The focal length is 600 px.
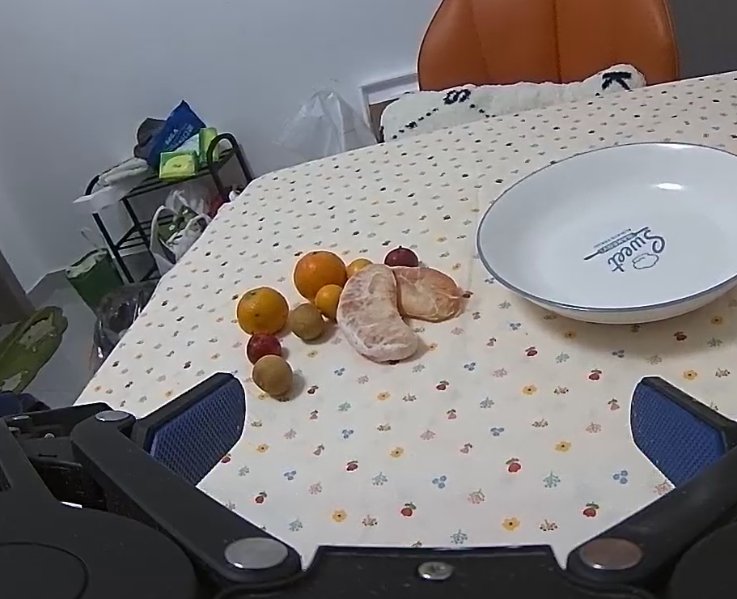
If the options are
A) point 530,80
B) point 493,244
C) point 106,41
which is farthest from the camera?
point 106,41

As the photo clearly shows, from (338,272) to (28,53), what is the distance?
234.7 centimetres

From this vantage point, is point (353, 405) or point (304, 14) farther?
point (304, 14)

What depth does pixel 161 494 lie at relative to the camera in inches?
2.80

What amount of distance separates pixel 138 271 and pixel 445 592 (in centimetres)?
245.4

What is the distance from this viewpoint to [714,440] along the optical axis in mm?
90

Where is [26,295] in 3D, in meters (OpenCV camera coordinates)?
(-1.715, 0.021, 2.671)

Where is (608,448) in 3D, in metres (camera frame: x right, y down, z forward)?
(0.115, 0.075, 0.273)

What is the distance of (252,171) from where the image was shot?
2209 mm

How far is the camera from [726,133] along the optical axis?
0.473m

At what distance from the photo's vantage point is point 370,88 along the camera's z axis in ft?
6.300

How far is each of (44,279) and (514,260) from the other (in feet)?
9.565

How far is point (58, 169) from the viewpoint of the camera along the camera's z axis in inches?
93.85

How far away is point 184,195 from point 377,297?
5.893ft

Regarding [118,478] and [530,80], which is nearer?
[118,478]

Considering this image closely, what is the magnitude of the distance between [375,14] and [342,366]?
5.505 feet

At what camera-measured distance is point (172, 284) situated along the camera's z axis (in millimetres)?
603

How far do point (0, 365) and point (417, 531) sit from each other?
105.75 inches

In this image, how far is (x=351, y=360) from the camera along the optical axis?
0.403m

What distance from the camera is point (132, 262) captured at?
230.9 centimetres

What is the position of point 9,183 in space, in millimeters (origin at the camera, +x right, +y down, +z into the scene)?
(-1740, -499, 2489)

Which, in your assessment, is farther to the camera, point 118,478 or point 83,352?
point 83,352

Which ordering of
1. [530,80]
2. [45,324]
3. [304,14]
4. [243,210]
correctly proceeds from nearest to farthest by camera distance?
[243,210] < [530,80] < [304,14] < [45,324]
